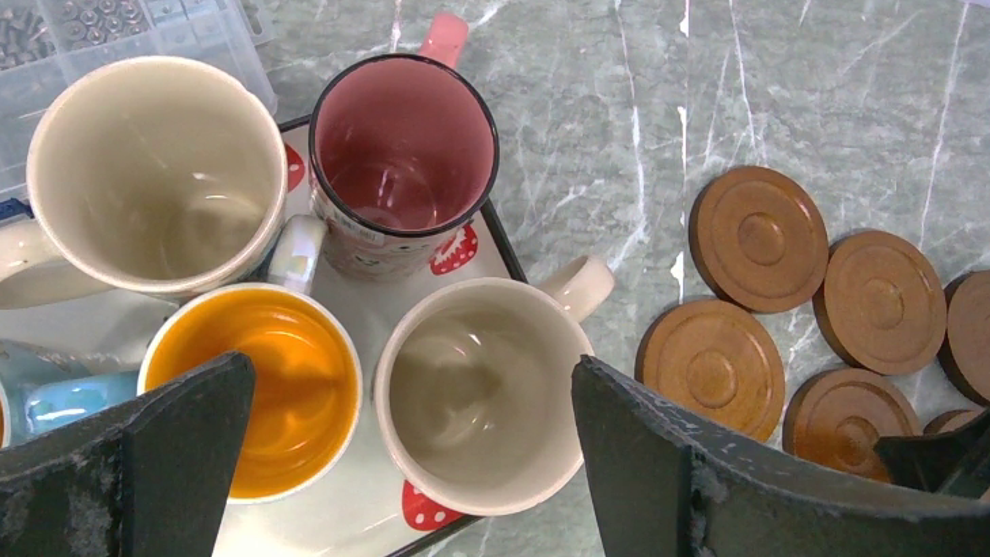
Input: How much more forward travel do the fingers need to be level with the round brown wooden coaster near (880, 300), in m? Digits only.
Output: 0.196
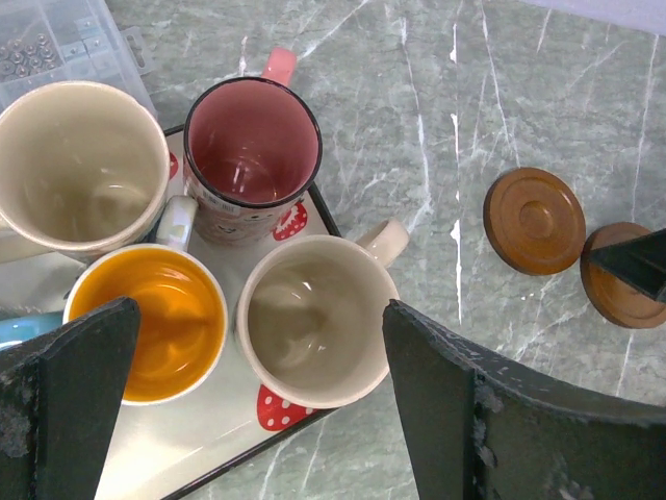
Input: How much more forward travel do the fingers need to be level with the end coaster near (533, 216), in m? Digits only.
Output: 0.232
